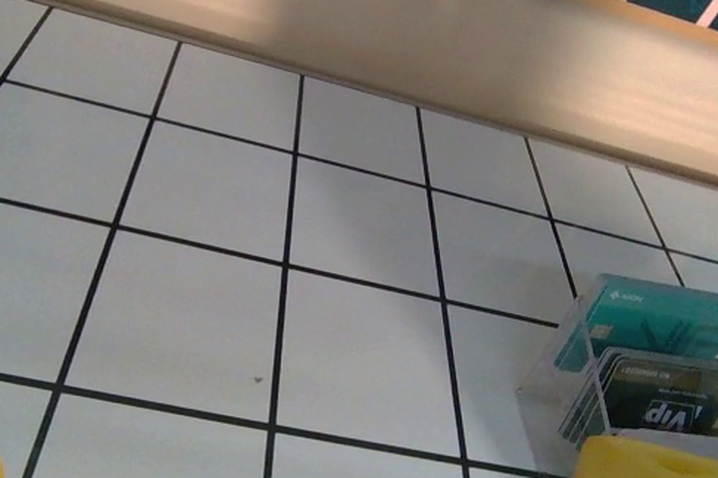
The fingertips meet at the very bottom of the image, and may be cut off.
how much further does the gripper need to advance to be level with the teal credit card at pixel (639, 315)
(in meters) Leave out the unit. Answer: 0.178
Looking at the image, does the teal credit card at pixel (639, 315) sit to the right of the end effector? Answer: Yes.
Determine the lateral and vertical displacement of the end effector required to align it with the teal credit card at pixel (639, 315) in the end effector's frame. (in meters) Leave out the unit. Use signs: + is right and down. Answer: 0.179, 0.085
